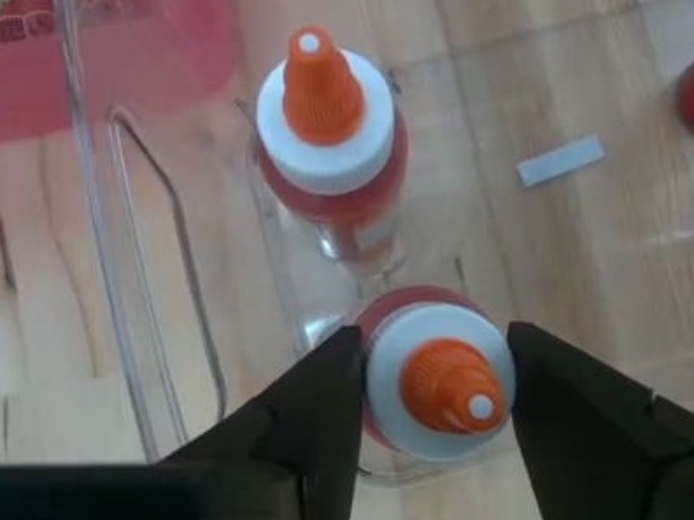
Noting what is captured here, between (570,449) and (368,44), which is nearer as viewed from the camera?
(570,449)

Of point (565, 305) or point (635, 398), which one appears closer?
point (635, 398)

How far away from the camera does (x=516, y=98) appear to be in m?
0.21

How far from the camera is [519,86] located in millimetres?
213

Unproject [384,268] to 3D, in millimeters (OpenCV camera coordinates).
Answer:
(14, 3, 207)

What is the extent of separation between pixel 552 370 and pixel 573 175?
0.14 metres

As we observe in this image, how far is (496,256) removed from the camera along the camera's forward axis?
0.672ft

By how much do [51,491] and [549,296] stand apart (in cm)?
18.9

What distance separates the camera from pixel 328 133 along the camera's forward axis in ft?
0.35

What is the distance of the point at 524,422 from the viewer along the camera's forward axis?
9.2cm

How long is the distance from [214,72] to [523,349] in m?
0.17

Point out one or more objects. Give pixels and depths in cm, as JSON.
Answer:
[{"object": "orange-capped bottle", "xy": [430, 389], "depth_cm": 9.0}]

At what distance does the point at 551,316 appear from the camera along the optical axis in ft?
0.66

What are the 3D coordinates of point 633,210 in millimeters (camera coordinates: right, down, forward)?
(107, -18, 204)

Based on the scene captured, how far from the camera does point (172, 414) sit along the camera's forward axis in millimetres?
204

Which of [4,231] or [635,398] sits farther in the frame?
[4,231]

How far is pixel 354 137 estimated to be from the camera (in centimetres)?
10.9

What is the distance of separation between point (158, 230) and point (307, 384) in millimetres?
152
